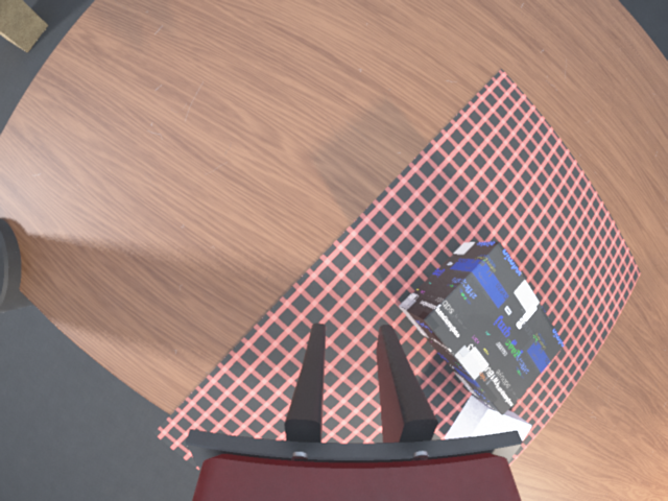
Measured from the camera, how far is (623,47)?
290 mm

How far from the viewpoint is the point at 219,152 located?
233 mm

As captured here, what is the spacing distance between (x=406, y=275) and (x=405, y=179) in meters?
0.072

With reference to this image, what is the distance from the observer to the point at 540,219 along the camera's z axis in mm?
264

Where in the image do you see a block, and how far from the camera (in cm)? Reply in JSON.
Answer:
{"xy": [485, 421], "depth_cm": 22.7}

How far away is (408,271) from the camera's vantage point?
24.9 cm

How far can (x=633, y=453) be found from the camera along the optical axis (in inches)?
11.69

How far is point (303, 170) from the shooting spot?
24.1 centimetres

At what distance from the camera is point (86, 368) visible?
835 millimetres

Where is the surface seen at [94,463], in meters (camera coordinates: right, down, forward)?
(-0.841, 0.749, 0.830)

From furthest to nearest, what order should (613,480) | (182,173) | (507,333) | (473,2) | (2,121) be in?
(2,121)
(613,480)
(473,2)
(182,173)
(507,333)

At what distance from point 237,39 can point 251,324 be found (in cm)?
22.4

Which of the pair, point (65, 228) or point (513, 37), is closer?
point (65, 228)

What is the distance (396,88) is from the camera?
0.249m

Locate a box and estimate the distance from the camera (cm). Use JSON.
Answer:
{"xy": [485, 323], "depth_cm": 20.2}

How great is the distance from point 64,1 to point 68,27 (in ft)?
0.591

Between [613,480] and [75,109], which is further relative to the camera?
[613,480]

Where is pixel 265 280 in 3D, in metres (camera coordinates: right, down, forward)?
(-0.048, 0.021, 0.238)

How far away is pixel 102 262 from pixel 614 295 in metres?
0.482
